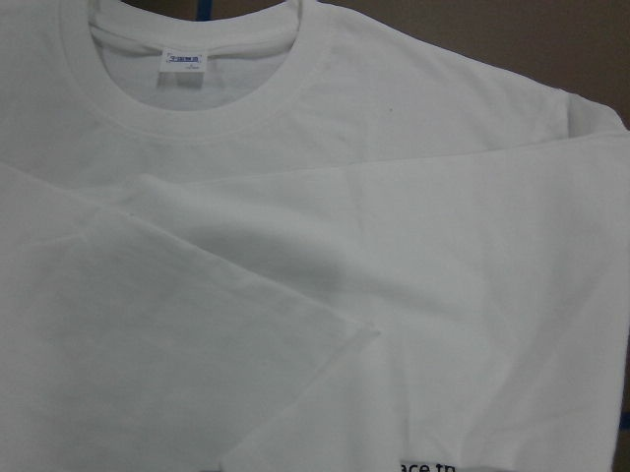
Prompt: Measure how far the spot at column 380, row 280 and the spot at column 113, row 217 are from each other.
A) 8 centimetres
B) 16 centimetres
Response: B

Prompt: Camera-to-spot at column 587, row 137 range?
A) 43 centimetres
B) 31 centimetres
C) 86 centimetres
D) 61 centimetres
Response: B

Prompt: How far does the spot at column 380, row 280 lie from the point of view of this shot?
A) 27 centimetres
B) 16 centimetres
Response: A

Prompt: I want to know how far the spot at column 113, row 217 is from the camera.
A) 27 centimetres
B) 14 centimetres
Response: A

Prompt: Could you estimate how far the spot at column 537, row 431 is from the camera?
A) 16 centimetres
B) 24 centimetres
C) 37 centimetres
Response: B

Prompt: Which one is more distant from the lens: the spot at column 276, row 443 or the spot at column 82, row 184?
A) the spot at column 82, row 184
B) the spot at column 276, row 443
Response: A

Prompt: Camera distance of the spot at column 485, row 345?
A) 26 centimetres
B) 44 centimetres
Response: A

